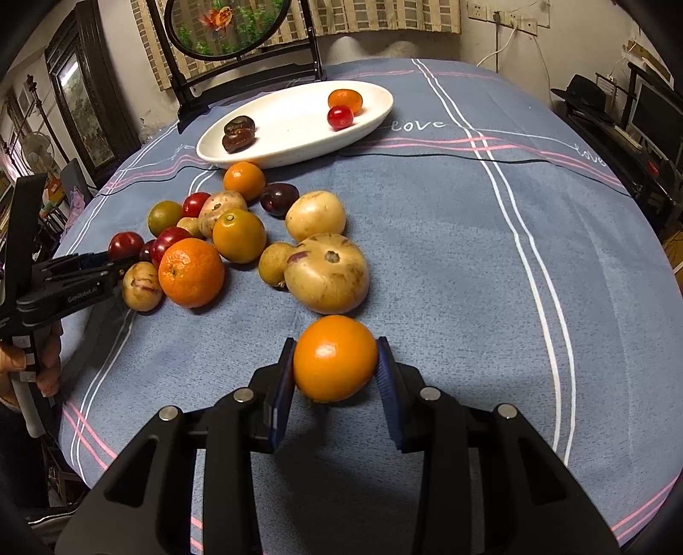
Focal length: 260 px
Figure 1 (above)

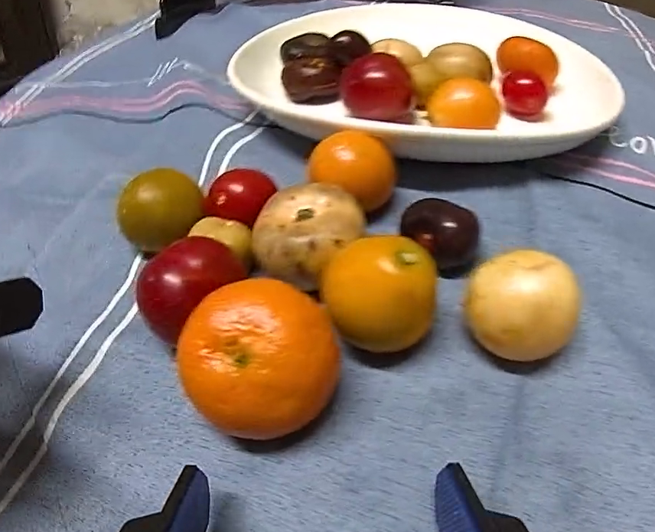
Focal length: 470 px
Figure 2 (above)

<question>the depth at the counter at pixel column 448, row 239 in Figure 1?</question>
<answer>0.163 m</answer>
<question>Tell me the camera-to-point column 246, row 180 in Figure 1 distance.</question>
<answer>0.208 m</answer>
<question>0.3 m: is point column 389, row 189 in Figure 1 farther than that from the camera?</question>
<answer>no</answer>
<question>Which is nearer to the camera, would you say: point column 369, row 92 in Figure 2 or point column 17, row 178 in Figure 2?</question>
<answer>point column 369, row 92 in Figure 2</answer>
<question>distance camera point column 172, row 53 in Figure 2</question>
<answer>0.442 m</answer>
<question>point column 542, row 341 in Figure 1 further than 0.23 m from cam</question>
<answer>no</answer>
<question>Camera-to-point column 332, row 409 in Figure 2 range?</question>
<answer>0.143 m</answer>
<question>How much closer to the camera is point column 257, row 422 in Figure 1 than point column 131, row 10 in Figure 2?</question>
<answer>1.221 m</answer>
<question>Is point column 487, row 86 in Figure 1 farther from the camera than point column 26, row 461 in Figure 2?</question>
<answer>yes</answer>
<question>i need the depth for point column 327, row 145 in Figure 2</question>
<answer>0.199 m</answer>
